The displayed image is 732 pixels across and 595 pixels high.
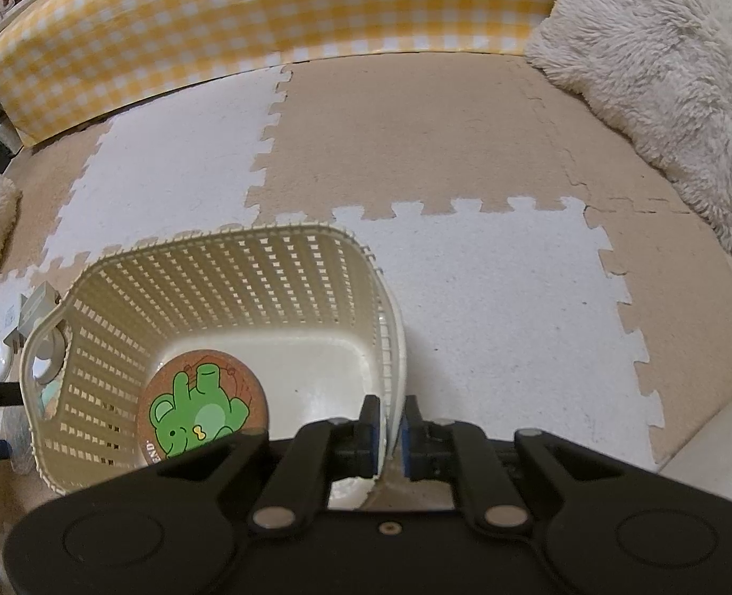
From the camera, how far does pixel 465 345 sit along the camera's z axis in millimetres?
246

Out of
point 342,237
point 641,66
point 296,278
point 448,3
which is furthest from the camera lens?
point 448,3

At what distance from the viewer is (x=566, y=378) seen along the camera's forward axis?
227 millimetres

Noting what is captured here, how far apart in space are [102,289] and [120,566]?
21.7cm

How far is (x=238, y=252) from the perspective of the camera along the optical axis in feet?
0.631

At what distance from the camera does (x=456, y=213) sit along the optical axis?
0.300 meters

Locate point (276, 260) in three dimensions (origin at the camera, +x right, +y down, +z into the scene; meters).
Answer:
(-0.045, -0.018, 0.195)

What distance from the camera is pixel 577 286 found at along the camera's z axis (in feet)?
0.844

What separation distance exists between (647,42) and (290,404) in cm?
42.5

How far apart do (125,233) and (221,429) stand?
23.8 centimetres

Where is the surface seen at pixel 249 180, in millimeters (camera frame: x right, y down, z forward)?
(-110, -109, 348)

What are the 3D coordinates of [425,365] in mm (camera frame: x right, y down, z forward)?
(37, 42, 242)

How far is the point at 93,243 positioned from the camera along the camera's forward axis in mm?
342

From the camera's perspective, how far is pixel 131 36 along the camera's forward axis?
36.8 cm

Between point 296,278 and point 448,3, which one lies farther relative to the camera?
point 448,3

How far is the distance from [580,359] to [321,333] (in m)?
0.171

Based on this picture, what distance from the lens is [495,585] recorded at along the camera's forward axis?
1.51 inches

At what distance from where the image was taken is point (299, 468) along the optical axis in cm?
7.4

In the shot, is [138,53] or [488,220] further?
[138,53]

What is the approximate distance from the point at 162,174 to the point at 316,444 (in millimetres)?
397

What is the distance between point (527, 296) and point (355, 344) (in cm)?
12.2

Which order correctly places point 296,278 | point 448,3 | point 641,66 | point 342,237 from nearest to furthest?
point 342,237 → point 296,278 → point 641,66 → point 448,3

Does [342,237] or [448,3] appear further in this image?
[448,3]
